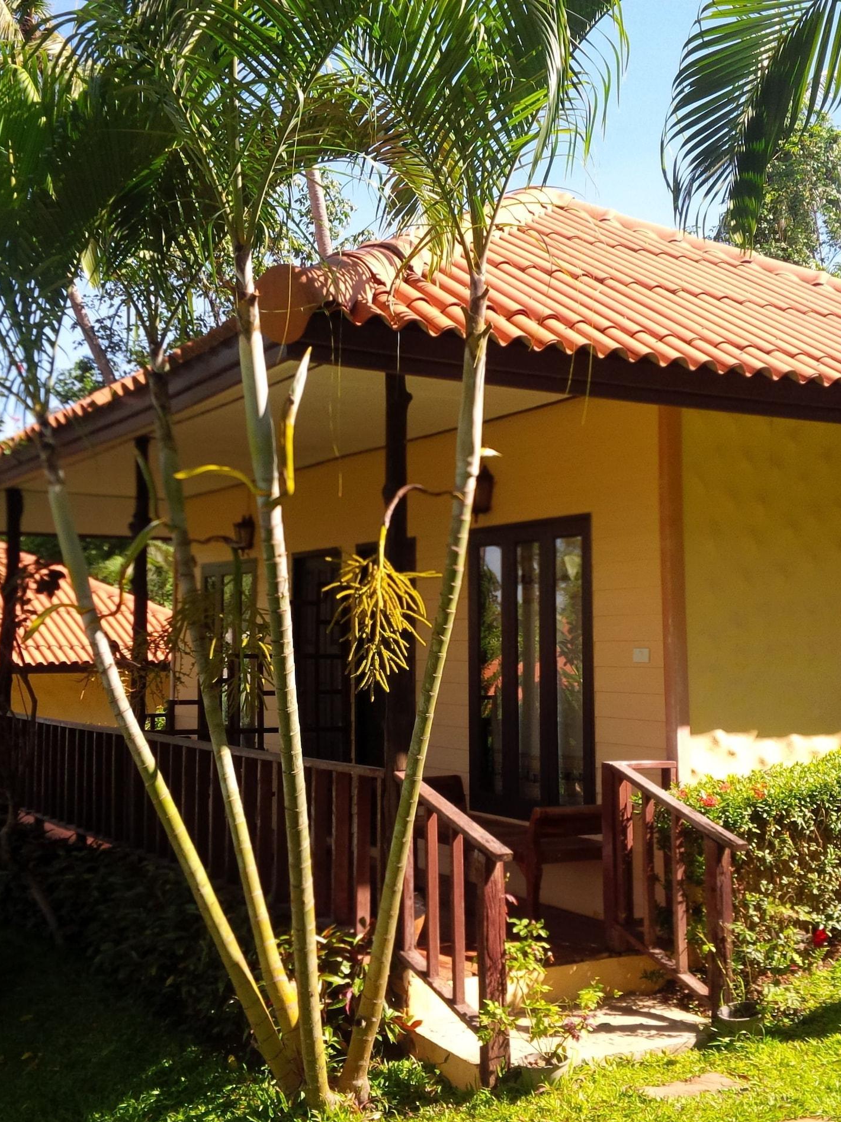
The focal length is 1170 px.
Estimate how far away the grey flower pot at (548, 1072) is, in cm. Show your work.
Edge pixels: (517, 1066), (571, 1066)
True size: about 21.6 cm
Size in pixels = 571 - 517 = 54 px
Depth = focal length * true size / size in pixels = 1170 * 21.6 / 54 = 468.0 cm
